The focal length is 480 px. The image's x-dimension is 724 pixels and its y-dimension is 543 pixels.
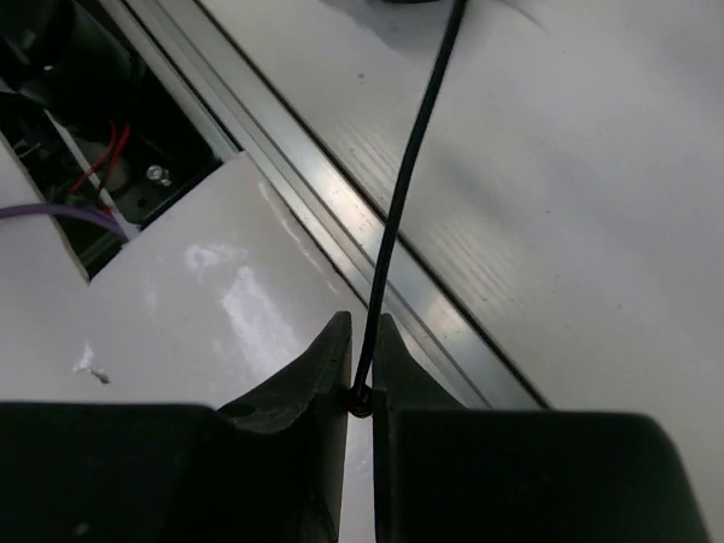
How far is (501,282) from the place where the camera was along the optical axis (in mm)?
255

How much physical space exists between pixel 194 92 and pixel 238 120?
4.2 centimetres

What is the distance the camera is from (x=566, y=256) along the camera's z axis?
250 mm

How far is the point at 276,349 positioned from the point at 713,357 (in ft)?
0.74

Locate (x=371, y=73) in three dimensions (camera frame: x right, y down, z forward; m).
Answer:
(0.006, -0.125, 0.296)

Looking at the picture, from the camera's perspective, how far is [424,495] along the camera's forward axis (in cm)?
3.0

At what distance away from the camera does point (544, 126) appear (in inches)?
10.51

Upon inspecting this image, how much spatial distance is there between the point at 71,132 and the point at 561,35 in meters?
0.32

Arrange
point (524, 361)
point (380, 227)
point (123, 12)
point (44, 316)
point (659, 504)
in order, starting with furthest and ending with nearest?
point (123, 12) → point (44, 316) → point (380, 227) → point (524, 361) → point (659, 504)

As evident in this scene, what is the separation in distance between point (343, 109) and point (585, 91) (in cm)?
14.4

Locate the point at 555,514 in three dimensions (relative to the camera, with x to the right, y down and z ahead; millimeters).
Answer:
(12, 15, 29)

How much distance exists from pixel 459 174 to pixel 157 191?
7.38 inches

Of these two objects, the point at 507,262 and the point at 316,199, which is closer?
the point at 507,262

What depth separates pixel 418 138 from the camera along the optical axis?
0.28 m

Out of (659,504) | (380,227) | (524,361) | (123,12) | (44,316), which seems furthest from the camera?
(123,12)

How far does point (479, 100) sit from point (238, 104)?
0.15 metres

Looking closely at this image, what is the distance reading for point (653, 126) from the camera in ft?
0.83

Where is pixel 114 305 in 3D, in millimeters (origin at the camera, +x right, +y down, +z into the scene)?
(-151, 21, 293)

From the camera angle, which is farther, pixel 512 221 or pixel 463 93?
pixel 463 93

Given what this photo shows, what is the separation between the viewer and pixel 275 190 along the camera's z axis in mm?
289

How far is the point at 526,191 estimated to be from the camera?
26.2cm

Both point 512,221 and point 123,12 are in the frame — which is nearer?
point 512,221

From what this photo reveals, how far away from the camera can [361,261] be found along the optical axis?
273 mm
